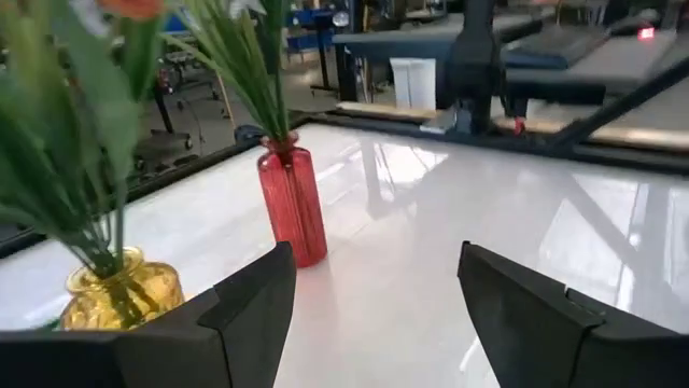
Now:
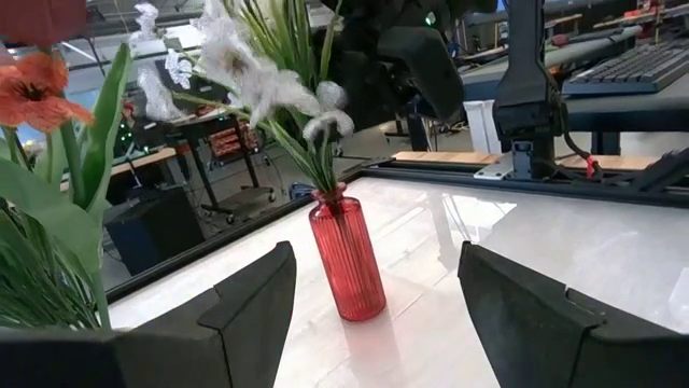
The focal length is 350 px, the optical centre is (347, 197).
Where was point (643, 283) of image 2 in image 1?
[552, 217]
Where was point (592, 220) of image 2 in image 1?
[516, 170]
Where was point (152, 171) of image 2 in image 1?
hidden
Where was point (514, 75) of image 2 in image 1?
[467, 36]
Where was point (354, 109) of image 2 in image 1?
moved
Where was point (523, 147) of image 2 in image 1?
[466, 104]
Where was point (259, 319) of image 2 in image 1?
on the gripper
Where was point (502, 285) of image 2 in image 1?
on the gripper
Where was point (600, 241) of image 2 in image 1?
[522, 186]
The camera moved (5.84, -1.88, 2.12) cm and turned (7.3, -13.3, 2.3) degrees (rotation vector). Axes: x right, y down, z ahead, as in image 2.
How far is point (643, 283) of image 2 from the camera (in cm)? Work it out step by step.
Match in image 1: (552, 217)
Lens distortion: small
Without the rotation = (552, 217) rotated by (-7.3, 13.3, -2.3) degrees = (688, 259)
Parallax in x = 688 - 643 = 45 px
Pixels from centre = 688 - 347 = 341 px
Depth = (focal length * move right - pixels from centre * move ahead) / parallax = (350 * 5.84 - 341 * 2.12) / 45 = (2044 - 722.92) / 45 = 1321.08 / 45 = 29.4 cm
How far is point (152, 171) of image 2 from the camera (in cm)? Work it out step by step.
Match in image 1: hidden, so can't triangulate
Depth ≈ 278.6 cm
